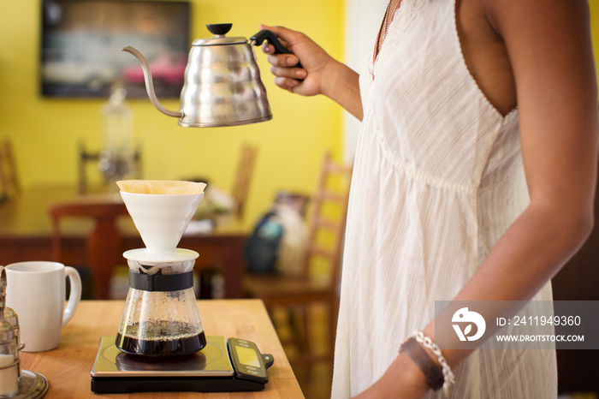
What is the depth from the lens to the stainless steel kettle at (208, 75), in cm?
85.2
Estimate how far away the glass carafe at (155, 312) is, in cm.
82.2
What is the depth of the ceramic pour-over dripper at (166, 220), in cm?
79.8
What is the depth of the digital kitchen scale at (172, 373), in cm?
79.1
